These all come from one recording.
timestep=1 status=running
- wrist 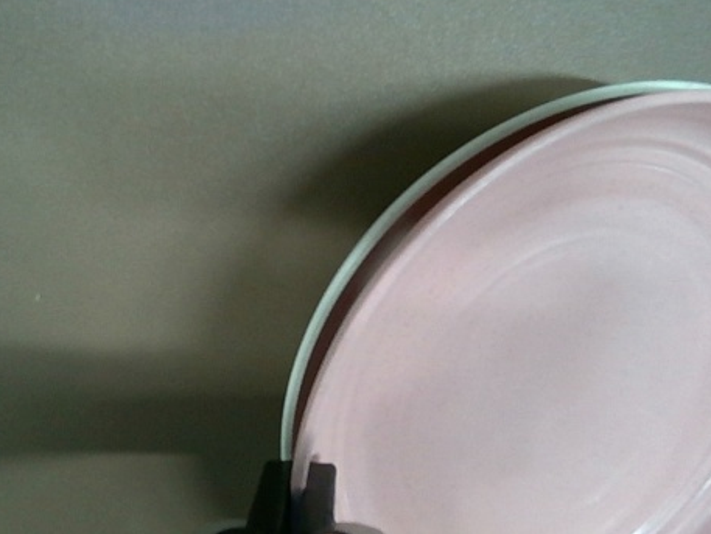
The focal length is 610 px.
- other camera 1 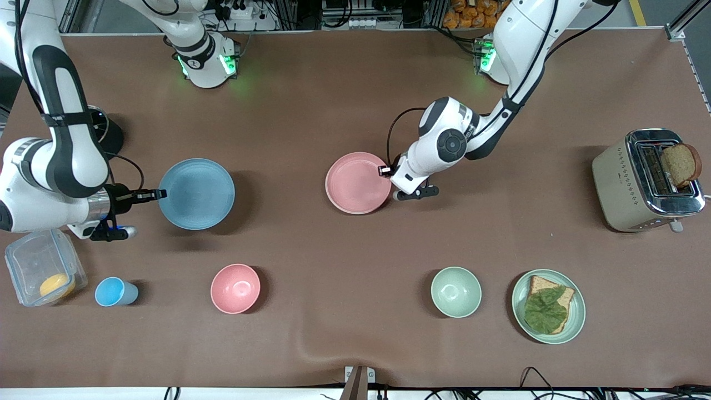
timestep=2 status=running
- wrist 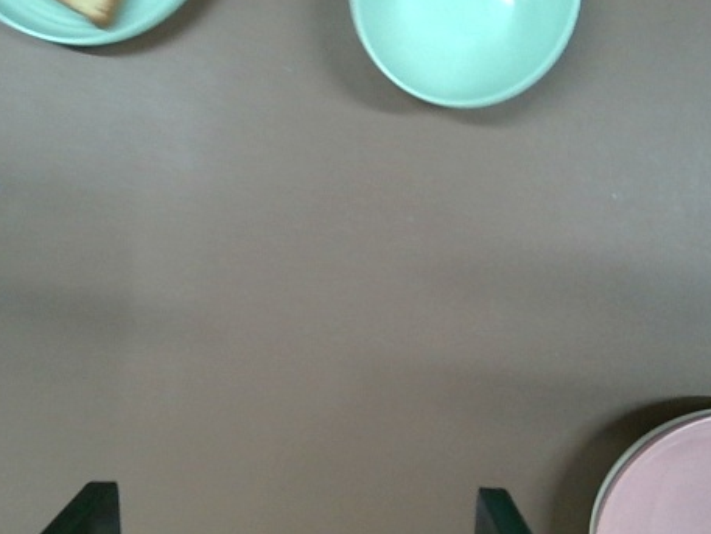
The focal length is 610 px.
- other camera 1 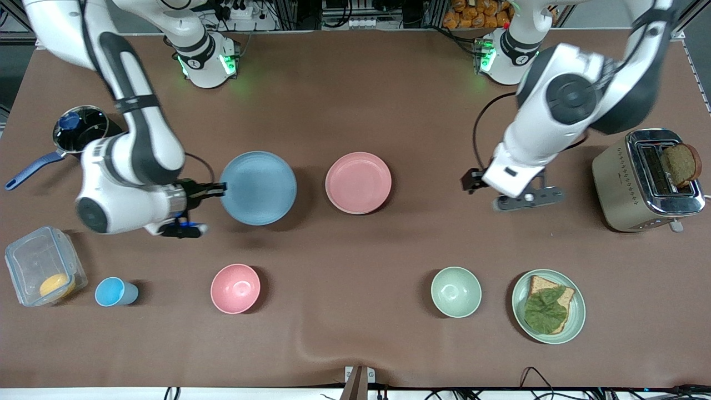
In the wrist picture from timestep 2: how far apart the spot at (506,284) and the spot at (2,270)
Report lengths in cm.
37.5 centimetres

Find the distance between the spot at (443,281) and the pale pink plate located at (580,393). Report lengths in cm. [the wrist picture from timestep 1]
7.0 centimetres

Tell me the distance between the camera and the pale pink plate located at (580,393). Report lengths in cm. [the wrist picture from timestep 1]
19.5 centimetres

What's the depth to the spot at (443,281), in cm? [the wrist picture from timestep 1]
16.0 centimetres

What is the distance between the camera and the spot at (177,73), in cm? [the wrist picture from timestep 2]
42.2 centimetres

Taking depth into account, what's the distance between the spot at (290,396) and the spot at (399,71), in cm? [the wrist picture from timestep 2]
24.3 centimetres

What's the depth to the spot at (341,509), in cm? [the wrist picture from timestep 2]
46.6 centimetres

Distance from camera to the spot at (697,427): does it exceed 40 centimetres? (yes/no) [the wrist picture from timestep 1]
no

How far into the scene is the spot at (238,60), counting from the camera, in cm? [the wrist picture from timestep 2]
42.1 centimetres

